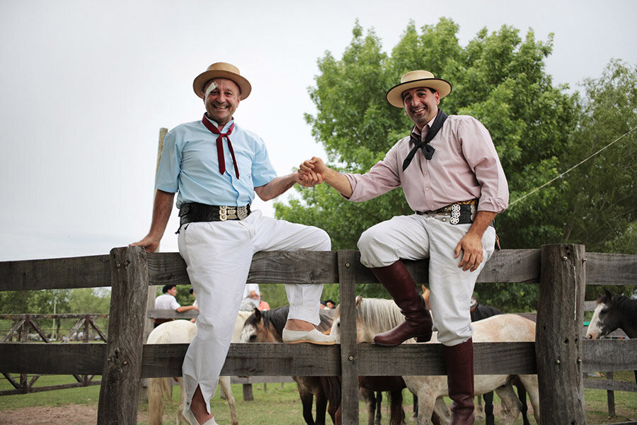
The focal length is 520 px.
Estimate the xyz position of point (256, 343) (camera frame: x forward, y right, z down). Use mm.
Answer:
(3168, -378, 801)

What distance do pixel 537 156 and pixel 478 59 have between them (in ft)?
11.0

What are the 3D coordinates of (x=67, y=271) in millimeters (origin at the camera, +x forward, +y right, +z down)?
(3250, -1571, 370)

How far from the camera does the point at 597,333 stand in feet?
25.0

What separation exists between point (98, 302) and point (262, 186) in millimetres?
57932

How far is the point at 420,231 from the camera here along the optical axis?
3100mm

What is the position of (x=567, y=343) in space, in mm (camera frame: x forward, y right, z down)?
(3045, 1463, 770)

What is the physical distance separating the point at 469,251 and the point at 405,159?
82 centimetres

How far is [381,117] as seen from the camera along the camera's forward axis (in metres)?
15.3

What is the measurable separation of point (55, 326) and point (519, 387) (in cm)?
2711

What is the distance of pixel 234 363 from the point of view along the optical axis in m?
3.06

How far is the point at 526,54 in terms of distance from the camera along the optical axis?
51.0ft

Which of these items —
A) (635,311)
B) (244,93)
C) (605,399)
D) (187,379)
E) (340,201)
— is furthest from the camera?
(340,201)

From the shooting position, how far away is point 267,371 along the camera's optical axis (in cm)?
301

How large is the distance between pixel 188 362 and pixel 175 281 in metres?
0.48

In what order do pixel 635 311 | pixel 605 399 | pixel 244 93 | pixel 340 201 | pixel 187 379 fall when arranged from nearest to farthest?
pixel 187 379
pixel 244 93
pixel 635 311
pixel 605 399
pixel 340 201

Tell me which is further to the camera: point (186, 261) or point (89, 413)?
point (89, 413)

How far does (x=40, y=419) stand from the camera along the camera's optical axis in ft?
23.1

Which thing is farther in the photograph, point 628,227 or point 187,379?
point 628,227

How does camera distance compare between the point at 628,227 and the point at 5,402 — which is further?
the point at 628,227

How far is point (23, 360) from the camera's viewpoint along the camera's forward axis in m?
3.28

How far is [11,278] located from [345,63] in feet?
53.2

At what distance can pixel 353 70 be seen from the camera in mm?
16219
